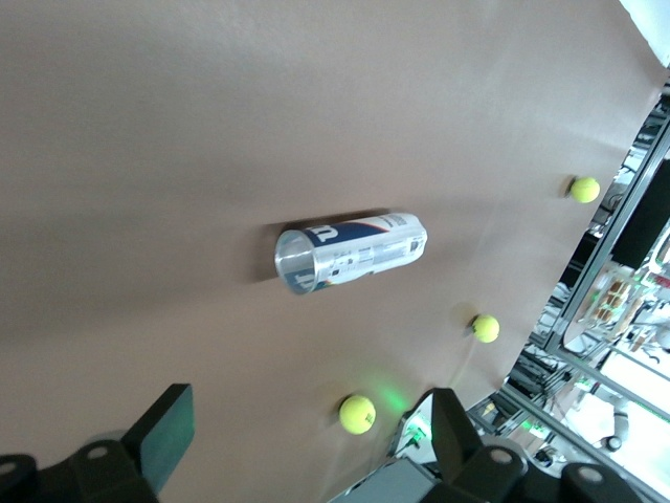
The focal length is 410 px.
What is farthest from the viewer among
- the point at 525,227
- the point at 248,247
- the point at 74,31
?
the point at 525,227

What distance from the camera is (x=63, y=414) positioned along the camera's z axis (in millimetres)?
391

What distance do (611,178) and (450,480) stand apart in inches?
61.48

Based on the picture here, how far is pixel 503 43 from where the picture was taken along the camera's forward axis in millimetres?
595

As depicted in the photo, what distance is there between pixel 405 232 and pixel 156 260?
0.30 m

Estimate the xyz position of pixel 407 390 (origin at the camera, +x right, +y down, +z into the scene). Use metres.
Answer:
(0.166, 0.321, 0.970)

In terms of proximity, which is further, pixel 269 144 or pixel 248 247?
pixel 248 247

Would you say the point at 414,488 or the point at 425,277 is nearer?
the point at 425,277

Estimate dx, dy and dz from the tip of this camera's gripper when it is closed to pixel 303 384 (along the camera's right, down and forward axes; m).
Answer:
(-0.046, 0.144, 0.489)

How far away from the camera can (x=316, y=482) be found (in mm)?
862

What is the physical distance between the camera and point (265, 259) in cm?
47.9

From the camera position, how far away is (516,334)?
143.0 centimetres

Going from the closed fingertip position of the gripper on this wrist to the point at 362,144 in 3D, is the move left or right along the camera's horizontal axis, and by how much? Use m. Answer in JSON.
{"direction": "right", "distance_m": 0.040}

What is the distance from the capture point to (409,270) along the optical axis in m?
0.72

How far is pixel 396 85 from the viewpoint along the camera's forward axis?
490 millimetres

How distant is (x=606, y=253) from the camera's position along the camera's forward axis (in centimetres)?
193.5

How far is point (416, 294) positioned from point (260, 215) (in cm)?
42.0

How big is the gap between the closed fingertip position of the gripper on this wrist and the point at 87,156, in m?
0.27

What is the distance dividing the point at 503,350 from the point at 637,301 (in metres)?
1.22

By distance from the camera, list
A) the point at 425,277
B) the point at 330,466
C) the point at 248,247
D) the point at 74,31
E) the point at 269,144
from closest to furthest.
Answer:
the point at 74,31
the point at 269,144
the point at 248,247
the point at 425,277
the point at 330,466

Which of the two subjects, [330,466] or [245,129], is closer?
[245,129]

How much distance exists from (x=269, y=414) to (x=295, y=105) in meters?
0.46

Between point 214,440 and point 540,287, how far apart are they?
118.7 centimetres

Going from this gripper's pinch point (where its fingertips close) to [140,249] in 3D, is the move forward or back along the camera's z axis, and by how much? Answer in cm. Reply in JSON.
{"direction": "forward", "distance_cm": 20.5}

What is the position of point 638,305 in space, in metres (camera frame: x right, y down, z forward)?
(1.559, 0.257, 2.090)

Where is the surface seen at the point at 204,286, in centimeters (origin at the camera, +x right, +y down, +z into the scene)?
(-14.4, 3.3, 43.7)

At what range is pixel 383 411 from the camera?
36.51 inches
